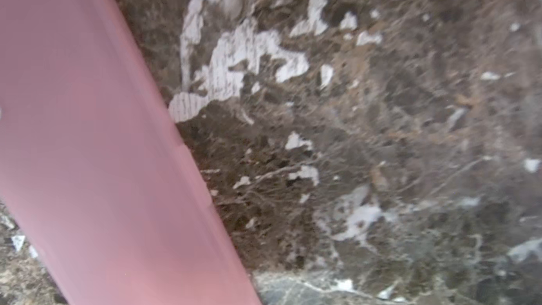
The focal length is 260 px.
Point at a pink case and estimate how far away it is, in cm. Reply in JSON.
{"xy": [9, 25], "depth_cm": 10.8}
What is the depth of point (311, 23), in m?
0.112
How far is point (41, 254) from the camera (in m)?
0.129
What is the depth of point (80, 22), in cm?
10.8
